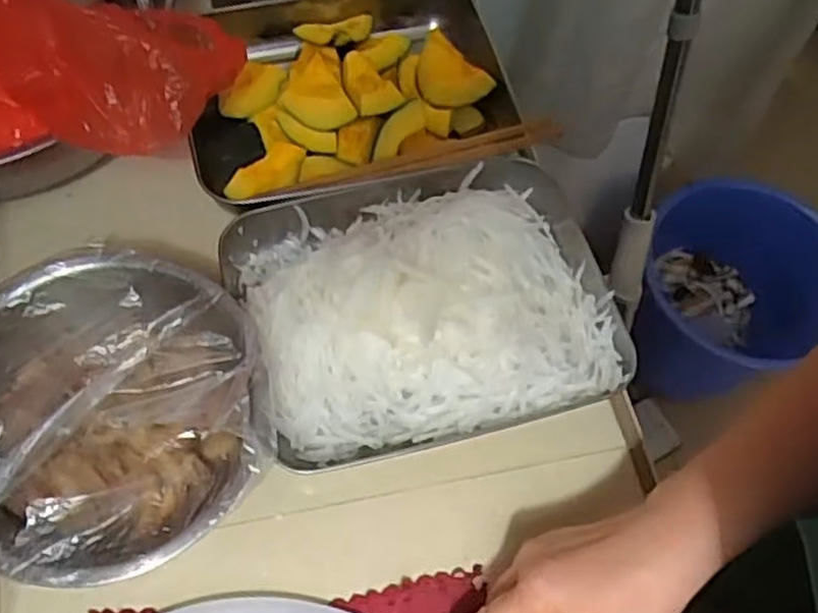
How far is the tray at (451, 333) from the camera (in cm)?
50.7
